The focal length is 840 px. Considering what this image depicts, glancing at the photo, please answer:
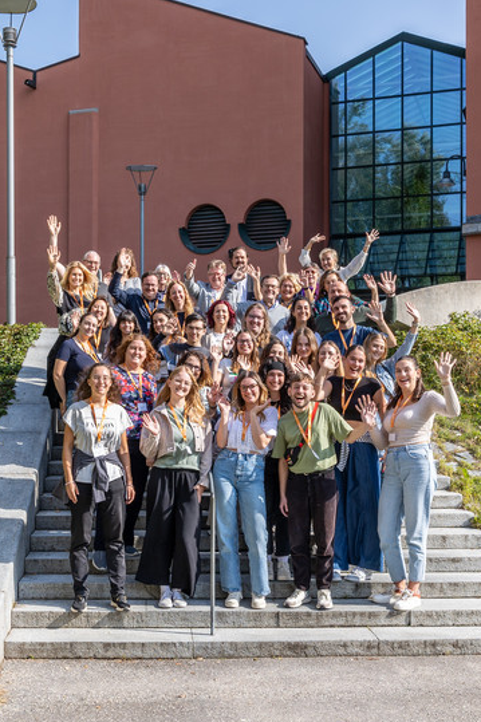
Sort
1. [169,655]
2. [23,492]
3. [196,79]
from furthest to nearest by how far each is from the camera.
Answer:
[196,79] > [23,492] > [169,655]

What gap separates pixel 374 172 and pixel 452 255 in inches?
133

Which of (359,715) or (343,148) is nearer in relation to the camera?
(359,715)

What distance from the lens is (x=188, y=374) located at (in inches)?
262

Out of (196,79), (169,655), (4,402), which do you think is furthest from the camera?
(196,79)

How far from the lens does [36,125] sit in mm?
22907

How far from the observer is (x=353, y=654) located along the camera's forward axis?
20.0ft

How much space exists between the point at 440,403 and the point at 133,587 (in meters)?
2.79

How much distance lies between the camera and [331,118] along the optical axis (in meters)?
24.5

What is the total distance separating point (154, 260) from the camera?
860 inches

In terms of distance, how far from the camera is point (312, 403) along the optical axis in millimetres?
6695

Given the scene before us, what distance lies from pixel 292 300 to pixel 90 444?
10.1 feet

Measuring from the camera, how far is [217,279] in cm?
910

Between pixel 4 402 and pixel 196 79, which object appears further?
pixel 196 79

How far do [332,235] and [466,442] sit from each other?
611 inches

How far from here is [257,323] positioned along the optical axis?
7.69m

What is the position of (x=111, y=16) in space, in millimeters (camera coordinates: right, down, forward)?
(-3379, -9046, 21990)

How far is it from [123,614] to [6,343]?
6995mm

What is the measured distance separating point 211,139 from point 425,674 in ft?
57.6

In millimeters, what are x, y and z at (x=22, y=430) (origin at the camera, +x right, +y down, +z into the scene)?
(-2209, 704, 8535)

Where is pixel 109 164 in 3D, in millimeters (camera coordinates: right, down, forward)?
(-3462, -5193, 22132)

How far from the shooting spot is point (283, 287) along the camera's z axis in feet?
29.5

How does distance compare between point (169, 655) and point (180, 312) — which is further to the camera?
point (180, 312)
